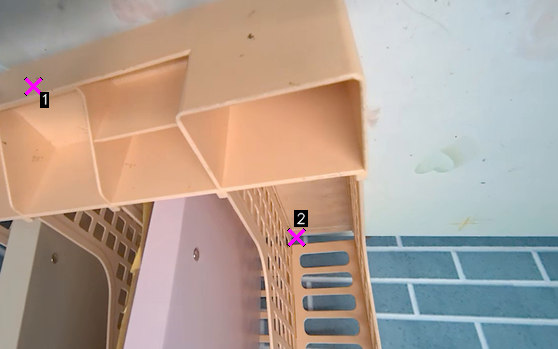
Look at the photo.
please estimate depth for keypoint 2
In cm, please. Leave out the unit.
47.2
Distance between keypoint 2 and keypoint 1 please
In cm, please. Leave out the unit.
36.0
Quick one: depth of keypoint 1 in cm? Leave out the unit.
19.2
